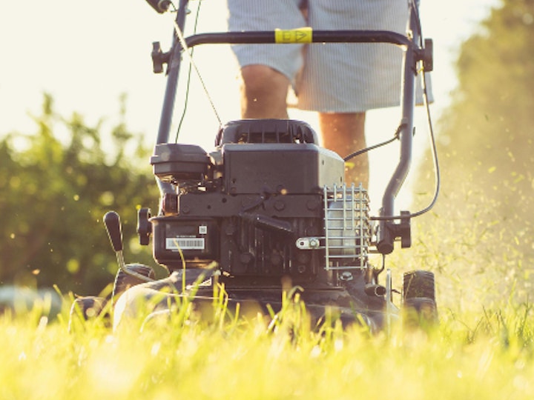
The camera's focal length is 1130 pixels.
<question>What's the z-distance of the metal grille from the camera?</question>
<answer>About 167 cm</answer>
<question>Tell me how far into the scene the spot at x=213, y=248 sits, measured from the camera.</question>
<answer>About 168 cm</answer>
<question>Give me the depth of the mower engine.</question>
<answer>About 168 cm</answer>
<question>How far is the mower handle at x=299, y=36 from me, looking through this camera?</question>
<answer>About 187 cm</answer>
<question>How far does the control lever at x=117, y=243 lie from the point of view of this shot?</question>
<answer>About 185 cm</answer>
